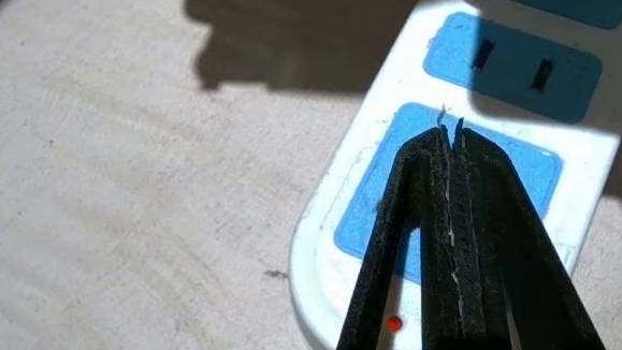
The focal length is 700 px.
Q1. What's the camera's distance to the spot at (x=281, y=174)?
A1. 18 centimetres

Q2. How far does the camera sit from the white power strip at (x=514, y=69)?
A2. 16 centimetres

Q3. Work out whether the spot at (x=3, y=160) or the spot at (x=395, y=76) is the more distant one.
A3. The spot at (x=3, y=160)

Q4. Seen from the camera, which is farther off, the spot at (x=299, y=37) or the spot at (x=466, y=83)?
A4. The spot at (x=299, y=37)

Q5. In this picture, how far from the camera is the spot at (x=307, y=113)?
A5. 19 centimetres

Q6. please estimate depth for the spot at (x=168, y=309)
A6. 17 centimetres

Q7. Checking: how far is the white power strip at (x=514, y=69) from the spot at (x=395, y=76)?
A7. 3 centimetres

